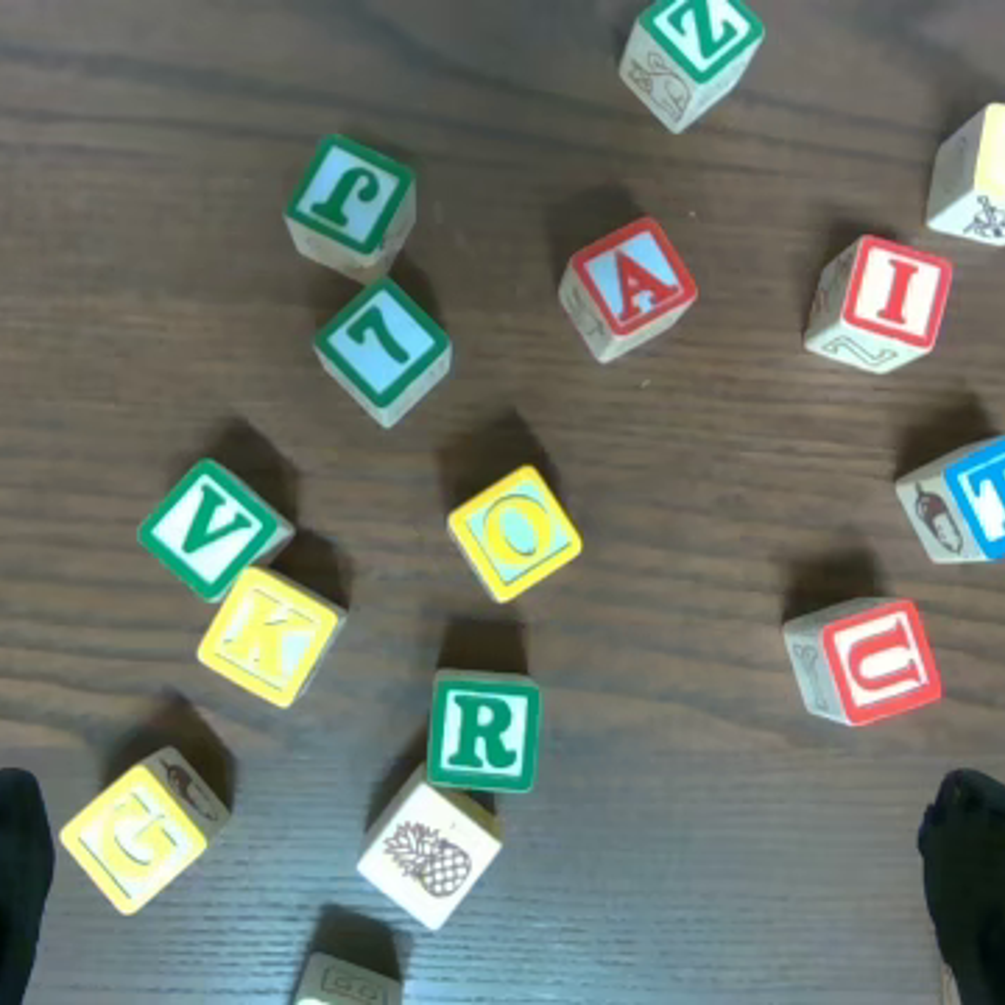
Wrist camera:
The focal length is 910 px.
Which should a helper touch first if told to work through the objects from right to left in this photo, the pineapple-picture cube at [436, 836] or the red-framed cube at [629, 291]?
the red-framed cube
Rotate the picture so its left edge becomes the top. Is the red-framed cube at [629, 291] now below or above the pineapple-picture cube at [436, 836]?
below
